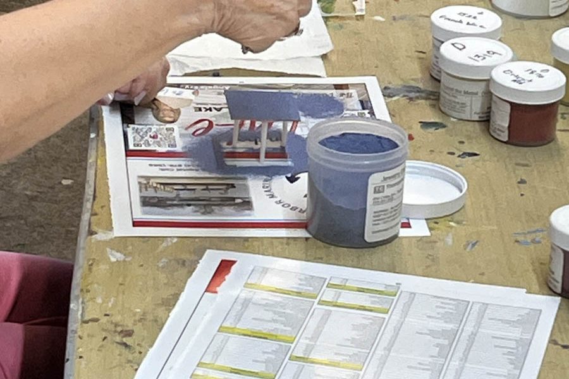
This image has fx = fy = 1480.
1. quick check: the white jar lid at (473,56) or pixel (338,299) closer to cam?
Pixel (338,299)
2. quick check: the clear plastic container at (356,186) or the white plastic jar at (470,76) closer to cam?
The clear plastic container
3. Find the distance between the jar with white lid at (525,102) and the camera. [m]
1.28 metres
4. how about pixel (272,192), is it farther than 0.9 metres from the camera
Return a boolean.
True
